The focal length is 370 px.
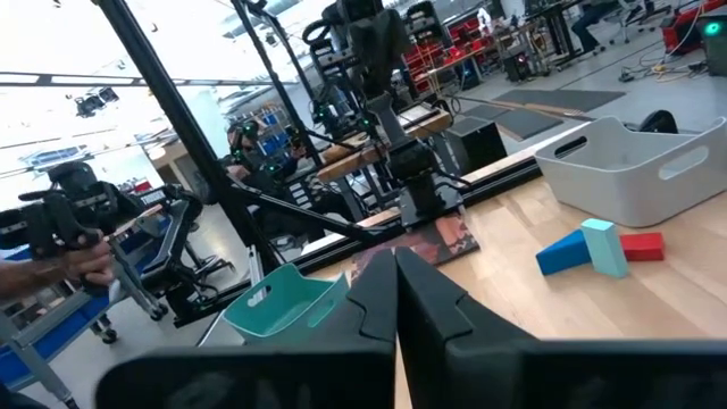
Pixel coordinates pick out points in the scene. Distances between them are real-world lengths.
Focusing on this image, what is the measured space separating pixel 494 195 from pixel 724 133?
1.111 ft

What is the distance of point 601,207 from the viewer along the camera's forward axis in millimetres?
468

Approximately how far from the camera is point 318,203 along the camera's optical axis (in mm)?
2158

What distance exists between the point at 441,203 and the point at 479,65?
5.837 metres

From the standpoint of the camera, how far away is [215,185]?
730mm

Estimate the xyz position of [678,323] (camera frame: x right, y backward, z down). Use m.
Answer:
(0.264, -0.303, 0.102)

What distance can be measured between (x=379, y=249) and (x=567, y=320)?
0.390 metres

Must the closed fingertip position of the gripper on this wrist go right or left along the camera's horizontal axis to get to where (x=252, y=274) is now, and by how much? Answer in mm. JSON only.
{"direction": "left", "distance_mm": 227}

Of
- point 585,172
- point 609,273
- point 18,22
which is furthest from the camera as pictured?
point 18,22

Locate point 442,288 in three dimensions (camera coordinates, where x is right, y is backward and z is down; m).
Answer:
(0.017, -0.078, 0.018)

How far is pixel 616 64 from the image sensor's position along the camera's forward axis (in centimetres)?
434.7

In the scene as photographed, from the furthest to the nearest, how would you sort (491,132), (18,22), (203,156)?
(18,22), (491,132), (203,156)

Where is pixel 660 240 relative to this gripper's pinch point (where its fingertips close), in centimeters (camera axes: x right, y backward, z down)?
(29.8, -26.7, 2.2)

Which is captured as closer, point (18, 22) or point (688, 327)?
point (688, 327)

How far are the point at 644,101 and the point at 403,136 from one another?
3.362m

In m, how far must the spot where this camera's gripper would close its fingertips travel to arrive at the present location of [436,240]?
0.537

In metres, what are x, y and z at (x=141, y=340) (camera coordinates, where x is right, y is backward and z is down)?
(-1.967, -3.241, 1.241)

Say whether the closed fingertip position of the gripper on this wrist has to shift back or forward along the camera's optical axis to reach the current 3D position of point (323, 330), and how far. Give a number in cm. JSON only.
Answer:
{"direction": "back", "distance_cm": 4.8}

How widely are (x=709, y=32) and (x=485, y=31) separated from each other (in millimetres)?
2972

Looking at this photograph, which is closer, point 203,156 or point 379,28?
point 379,28

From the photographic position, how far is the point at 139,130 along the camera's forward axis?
4472mm

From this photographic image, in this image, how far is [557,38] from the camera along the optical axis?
521.5 cm

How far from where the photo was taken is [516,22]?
17.268 feet

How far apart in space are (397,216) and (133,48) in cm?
59.4

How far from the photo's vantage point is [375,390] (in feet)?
0.110

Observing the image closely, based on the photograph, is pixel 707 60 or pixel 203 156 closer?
pixel 203 156

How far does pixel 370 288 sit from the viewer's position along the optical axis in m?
0.077
